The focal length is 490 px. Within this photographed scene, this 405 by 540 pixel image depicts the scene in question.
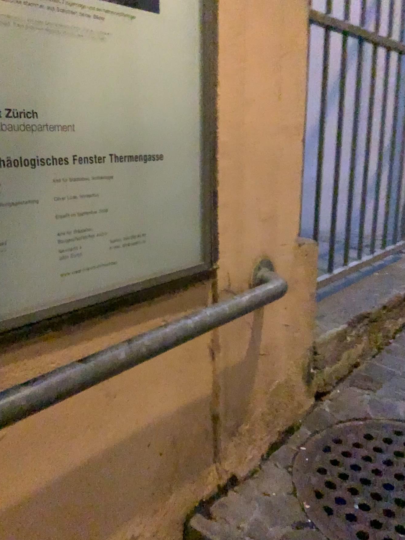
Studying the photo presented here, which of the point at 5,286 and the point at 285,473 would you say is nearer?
the point at 5,286

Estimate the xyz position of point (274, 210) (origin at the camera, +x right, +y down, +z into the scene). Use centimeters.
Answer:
(17, -14, 112)

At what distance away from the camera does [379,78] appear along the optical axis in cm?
226

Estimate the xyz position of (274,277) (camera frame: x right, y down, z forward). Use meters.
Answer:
(0.16, 0.02, 1.10)

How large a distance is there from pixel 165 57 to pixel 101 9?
14cm

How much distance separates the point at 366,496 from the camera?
3.71 feet

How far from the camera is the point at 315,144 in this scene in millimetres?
2653

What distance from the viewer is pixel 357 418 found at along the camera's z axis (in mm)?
1408

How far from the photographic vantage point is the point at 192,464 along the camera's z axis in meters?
1.05

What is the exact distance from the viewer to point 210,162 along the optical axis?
0.92 meters

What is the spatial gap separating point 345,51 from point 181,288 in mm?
1994

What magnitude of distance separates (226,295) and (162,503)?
440 mm

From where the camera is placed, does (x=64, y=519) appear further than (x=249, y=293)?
No

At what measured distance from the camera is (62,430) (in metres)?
0.77

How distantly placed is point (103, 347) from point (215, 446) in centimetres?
48

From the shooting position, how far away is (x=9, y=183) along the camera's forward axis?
63 centimetres

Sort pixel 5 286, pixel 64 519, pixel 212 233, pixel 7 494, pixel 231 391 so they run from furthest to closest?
pixel 231 391 → pixel 212 233 → pixel 64 519 → pixel 7 494 → pixel 5 286

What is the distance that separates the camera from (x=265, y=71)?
1.01m

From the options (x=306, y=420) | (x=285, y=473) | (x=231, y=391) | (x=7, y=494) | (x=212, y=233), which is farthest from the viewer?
(x=306, y=420)

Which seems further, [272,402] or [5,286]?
[272,402]

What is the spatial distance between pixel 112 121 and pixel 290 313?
0.73 metres

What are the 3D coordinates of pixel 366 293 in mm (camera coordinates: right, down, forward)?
(611, 86, 1829)

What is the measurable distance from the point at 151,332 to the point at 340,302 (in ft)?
3.67
